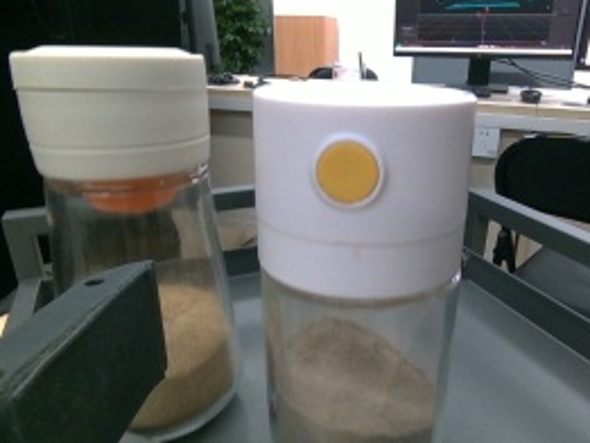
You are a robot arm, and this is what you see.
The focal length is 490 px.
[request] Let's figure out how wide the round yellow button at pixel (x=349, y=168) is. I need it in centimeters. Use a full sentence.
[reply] The breadth of the round yellow button at pixel (x=349, y=168) is about 1.7 cm.
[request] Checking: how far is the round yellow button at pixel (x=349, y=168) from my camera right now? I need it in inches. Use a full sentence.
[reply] From where the picture was taken, the round yellow button at pixel (x=349, y=168) is about 5.3 in away.
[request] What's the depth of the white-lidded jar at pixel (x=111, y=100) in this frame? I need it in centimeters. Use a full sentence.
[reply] The depth of the white-lidded jar at pixel (x=111, y=100) is 17.0 cm.
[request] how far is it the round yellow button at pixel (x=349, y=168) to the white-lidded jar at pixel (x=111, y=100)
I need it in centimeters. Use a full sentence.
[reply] In the real scene, the round yellow button at pixel (x=349, y=168) and the white-lidded jar at pixel (x=111, y=100) are separated by 9.5 cm, point to point.
